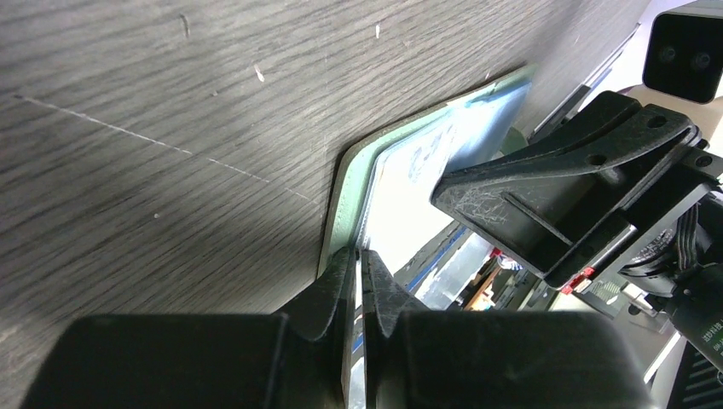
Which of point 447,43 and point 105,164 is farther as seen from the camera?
point 447,43

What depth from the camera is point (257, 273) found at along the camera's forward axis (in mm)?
110

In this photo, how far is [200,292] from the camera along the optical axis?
9.4 centimetres

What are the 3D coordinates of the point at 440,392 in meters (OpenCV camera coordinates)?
(0.006, 0.015, 0.029)

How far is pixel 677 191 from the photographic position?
0.566 feet

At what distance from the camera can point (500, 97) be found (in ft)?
0.586

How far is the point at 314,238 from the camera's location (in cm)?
12.5

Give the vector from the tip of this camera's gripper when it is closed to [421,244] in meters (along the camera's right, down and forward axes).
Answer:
(0.037, 0.004, 0.065)

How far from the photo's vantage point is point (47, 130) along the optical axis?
0.048m

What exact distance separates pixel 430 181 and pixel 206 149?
0.116m

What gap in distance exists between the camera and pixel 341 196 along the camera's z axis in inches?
4.58

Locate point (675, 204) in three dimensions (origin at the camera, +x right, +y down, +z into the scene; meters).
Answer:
(0.148, -0.001, 0.171)

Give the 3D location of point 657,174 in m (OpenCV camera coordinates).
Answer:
(0.142, -0.016, 0.175)

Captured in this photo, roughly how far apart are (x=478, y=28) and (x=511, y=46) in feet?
0.156

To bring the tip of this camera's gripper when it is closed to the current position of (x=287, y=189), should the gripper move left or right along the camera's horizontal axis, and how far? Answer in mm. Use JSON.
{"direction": "left", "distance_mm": 17}

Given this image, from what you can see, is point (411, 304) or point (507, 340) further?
point (411, 304)

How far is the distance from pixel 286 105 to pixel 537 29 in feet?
0.535

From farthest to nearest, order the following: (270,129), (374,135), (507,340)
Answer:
1. (374,135)
2. (270,129)
3. (507,340)

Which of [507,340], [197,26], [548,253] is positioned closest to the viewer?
[507,340]

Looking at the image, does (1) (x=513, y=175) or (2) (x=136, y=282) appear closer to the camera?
(2) (x=136, y=282)

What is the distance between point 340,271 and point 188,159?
5.6cm

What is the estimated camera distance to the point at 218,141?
0.232 feet

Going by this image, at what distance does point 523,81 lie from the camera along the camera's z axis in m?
0.205

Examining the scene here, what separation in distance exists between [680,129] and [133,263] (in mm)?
216

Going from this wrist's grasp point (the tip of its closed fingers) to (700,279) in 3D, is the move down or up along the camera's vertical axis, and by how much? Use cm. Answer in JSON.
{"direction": "down", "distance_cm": 2.4}

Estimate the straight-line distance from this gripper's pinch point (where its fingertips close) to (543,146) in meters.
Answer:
0.118

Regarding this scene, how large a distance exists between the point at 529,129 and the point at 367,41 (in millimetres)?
285
